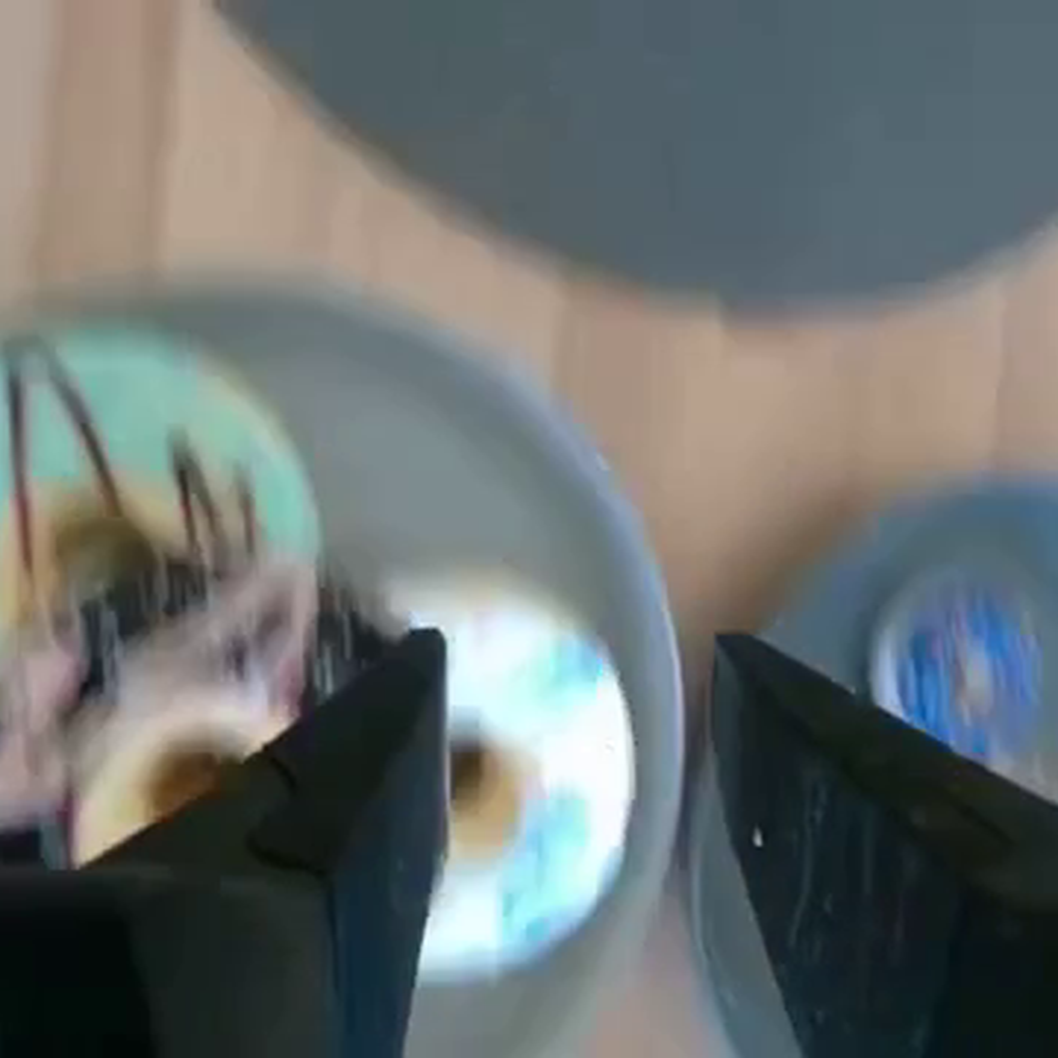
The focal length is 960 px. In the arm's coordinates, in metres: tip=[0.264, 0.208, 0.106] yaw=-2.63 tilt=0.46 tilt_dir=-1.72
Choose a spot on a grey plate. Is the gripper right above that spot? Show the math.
Grey plate: at (459, 480)
Where the gripper would land: (401, 610)
Gap right in the image ≈ 0.012 m
Gap up in the image ≈ 0.030 m
Image right, in the arm's axes = (cos(yaw), sin(yaw)) = (cos(-2.63), sin(-2.63)) = (-0.872, -0.490)
Image up, in the arm's axes = (-sin(yaw), cos(yaw)) = (0.490, -0.872)
Move = gap right × image right + gap up × image up = 0.012 × (-0.872, -0.490) + 0.030 × (0.490, -0.872) = (0.004, -0.032) m
Target = tip + move = (0.264, 0.208) + (0.004, -0.032) = (0.268, 0.176) m
Distance to move = √(0.004² + (-0.032)²) = 0.032 m
Lined up (within 0.02 m)? 0.032 ≥ 0.02, so no
